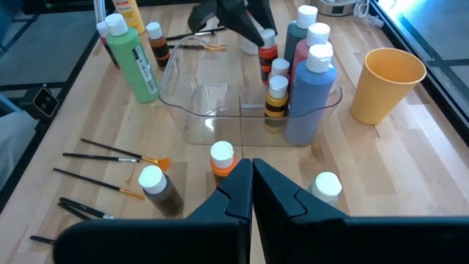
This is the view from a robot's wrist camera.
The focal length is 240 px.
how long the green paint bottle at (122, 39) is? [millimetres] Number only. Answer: 161
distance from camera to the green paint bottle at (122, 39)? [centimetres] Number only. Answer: 37
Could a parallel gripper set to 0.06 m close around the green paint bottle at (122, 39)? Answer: Yes
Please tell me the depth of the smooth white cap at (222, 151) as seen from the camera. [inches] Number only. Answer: 11
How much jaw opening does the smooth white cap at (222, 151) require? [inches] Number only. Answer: 1
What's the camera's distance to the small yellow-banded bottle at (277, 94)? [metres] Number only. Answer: 0.35
